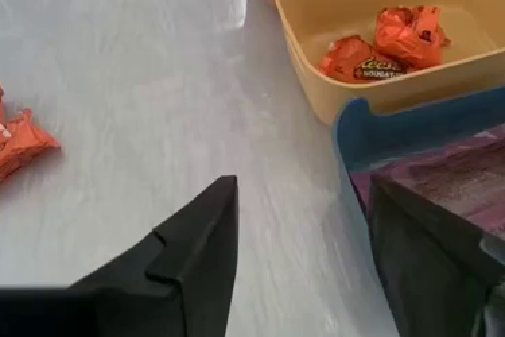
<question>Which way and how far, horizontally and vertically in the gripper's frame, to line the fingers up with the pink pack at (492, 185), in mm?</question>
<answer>107 mm right, 56 mm down.</answer>
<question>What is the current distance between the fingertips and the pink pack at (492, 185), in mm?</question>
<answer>About 163 mm.</answer>
